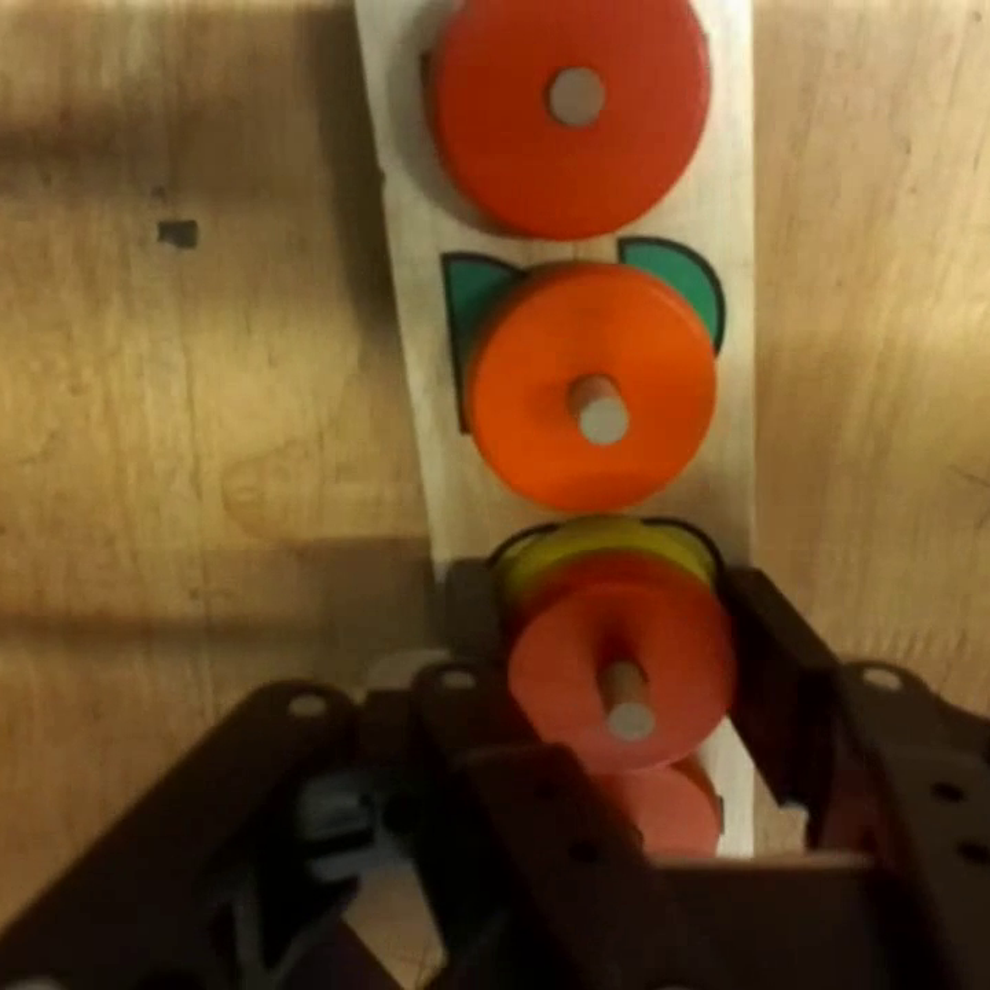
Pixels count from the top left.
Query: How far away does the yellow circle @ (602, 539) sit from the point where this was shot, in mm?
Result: 154
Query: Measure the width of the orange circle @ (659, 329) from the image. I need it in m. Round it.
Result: 0.04
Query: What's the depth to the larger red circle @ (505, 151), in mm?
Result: 126
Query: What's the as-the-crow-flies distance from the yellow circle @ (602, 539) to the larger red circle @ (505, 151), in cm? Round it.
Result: 6
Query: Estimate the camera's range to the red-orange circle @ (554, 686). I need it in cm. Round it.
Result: 15
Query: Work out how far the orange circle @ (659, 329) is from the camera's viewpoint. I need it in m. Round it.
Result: 0.14
